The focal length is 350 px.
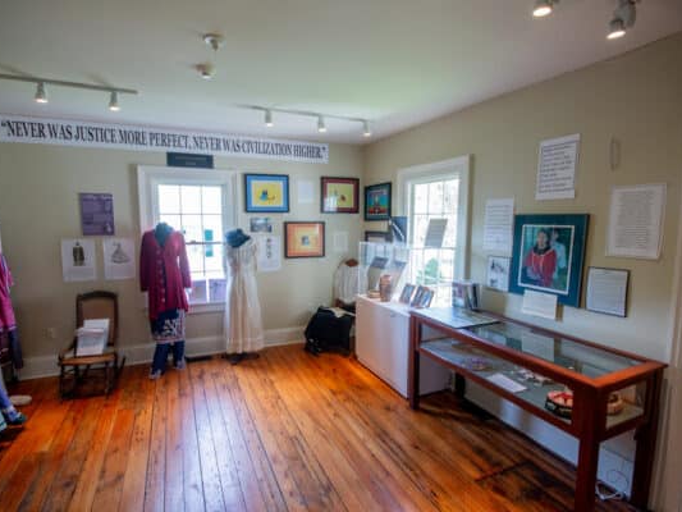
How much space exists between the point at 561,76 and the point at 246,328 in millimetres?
3435

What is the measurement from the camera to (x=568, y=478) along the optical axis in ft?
7.09

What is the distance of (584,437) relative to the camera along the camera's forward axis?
1680 millimetres

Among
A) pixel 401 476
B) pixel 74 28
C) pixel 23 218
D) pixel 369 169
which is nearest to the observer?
pixel 74 28

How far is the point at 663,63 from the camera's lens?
1.85 meters

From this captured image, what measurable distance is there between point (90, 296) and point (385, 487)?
3.15 meters

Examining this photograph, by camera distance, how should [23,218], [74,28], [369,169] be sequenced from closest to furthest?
1. [74,28]
2. [23,218]
3. [369,169]

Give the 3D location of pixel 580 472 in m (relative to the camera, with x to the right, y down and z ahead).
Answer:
(1.13, 1.03, 1.72)

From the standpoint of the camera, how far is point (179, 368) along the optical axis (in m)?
3.53

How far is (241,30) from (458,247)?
90.4 inches

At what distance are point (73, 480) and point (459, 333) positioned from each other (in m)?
2.55

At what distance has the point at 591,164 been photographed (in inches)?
85.2

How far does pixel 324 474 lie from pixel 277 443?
440 mm

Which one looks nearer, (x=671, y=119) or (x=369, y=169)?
(x=671, y=119)

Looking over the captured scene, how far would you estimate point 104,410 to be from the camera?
9.07 feet

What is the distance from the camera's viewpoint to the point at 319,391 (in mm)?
3152

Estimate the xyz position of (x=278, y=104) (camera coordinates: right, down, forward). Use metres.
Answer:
(-0.51, -1.22, 2.80)

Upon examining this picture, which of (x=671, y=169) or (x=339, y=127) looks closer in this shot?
(x=671, y=169)

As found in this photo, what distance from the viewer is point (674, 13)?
5.31 ft

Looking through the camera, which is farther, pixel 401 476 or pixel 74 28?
pixel 401 476

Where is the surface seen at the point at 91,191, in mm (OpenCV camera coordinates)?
(-2433, -630, 3292)

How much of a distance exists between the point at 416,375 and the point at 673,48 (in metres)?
2.46

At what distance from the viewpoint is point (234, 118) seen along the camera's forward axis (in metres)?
3.17
